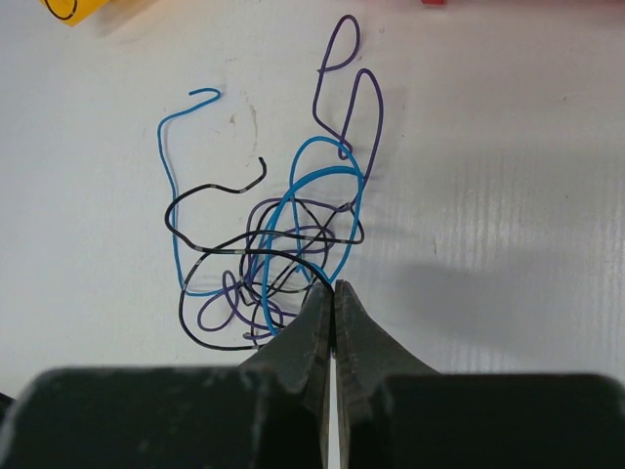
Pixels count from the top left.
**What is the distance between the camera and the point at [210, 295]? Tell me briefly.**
About 27.1 centimetres.

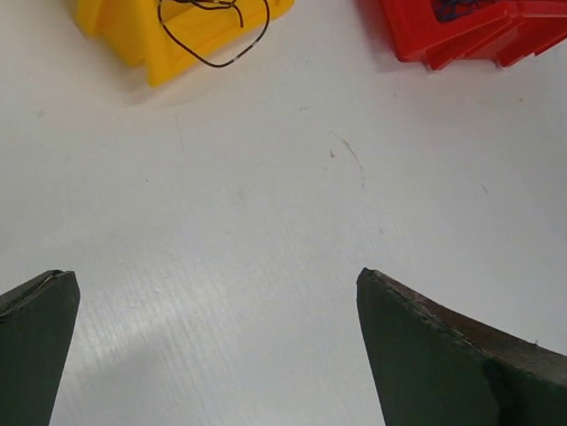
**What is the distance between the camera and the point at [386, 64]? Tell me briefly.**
About 37.7 centimetres.

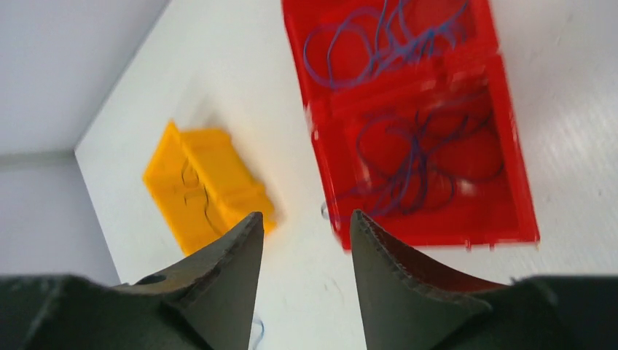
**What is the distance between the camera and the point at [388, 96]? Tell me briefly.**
About 23.3 centimetres.

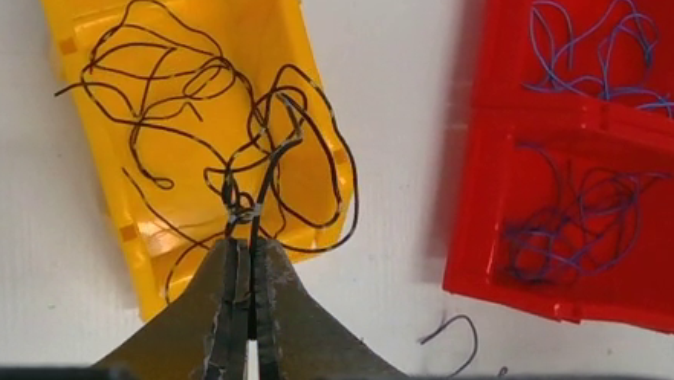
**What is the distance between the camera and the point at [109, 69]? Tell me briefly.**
About 35.5 centimetres.

